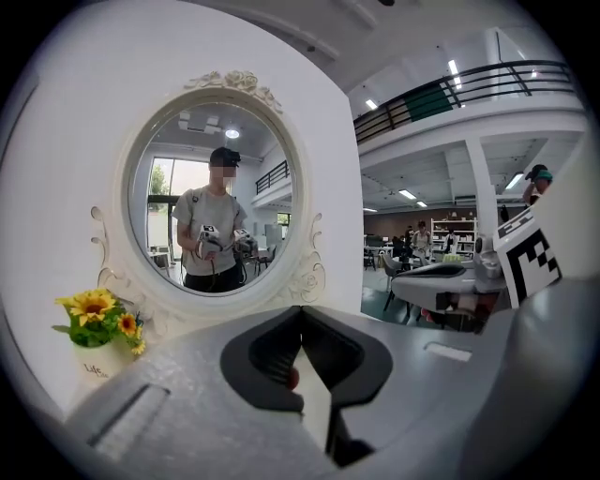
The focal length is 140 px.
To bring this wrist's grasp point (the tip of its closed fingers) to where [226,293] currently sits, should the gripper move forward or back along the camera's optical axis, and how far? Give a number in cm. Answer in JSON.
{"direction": "forward", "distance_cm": 21.8}

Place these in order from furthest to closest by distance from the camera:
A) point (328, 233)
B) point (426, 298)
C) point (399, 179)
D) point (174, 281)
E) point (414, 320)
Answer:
1. point (399, 179)
2. point (414, 320)
3. point (328, 233)
4. point (174, 281)
5. point (426, 298)

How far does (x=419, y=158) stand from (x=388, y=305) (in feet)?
8.680

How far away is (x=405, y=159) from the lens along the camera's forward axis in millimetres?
2048

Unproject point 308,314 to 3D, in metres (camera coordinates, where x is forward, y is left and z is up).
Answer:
(0.094, -0.007, -0.054)

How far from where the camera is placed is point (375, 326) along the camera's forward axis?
0.223ft

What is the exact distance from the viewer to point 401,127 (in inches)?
67.27

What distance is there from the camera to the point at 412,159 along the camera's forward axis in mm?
2001

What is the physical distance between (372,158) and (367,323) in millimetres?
3125

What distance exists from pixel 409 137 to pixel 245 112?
8.988 ft

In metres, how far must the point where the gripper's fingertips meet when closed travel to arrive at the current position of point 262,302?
0.286

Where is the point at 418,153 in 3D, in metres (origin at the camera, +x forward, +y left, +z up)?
(1.715, -1.979, 1.422)

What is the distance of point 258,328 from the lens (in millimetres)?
72

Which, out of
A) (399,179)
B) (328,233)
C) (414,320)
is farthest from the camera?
(399,179)

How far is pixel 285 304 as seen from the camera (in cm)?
40.9

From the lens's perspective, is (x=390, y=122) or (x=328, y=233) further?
(x=390, y=122)

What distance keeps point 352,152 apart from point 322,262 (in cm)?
61.7

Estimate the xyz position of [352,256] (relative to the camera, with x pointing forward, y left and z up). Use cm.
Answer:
(63.7, -24.8, -8.3)

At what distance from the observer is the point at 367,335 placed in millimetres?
62

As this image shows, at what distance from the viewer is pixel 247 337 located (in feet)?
0.204

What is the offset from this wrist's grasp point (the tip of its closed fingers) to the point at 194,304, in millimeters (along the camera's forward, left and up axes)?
(146, 240, -92)

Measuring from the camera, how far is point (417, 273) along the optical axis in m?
0.150

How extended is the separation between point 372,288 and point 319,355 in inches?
126.44

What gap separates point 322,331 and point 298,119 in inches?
23.17

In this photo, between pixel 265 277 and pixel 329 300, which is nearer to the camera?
pixel 265 277

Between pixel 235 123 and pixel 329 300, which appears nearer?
pixel 235 123

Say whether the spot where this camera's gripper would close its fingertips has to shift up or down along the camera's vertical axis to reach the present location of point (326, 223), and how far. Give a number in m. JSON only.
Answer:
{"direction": "up", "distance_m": 0.109}
